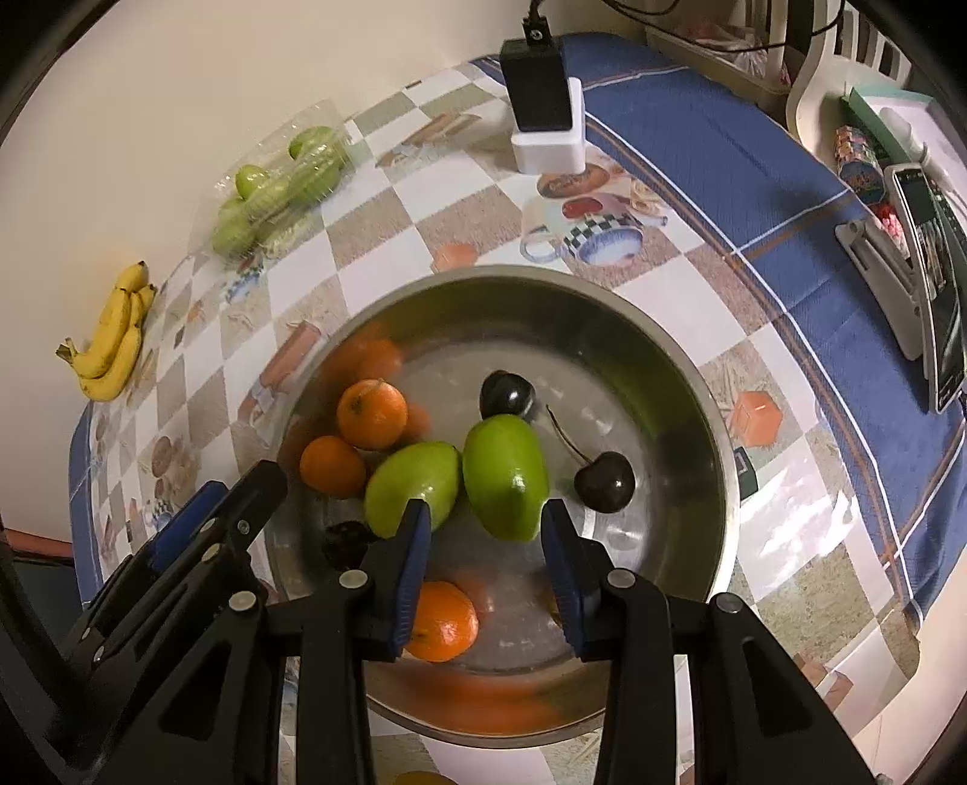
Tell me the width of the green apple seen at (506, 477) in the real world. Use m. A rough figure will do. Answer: 0.04 m
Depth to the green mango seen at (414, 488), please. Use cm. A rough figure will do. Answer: 16 cm
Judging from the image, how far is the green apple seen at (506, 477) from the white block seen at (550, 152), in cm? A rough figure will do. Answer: 21 cm
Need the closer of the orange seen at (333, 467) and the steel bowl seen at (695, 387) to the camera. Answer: the steel bowl
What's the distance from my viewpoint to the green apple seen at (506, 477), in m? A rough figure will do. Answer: 0.15 m
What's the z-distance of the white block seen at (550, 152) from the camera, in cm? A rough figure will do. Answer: 20 cm
